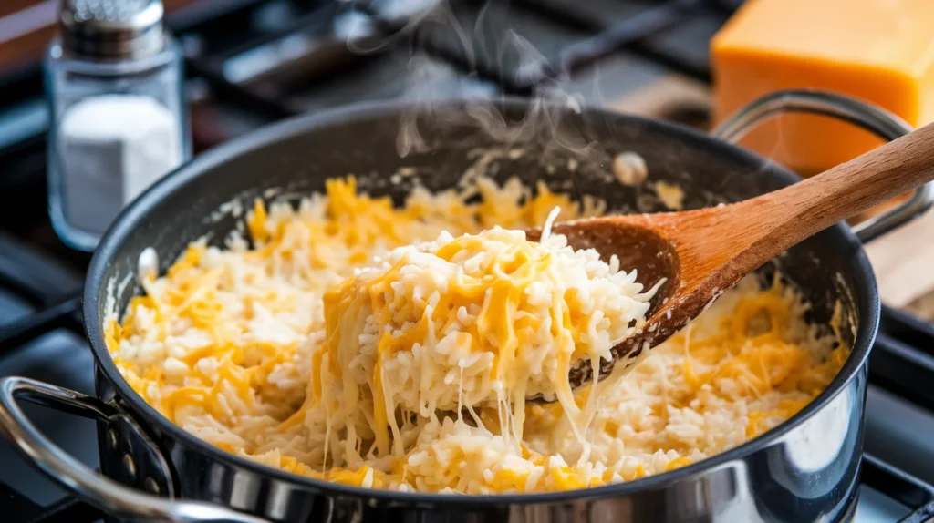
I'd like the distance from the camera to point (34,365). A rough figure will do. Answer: 64 cm, roughly.
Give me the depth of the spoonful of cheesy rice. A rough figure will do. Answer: Looks like 51 cm.
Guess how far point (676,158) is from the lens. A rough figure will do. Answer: It's 63 cm away.
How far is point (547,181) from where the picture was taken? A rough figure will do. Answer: About 67 cm from the camera.
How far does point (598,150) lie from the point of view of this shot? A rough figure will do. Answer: The depth is 65 cm.
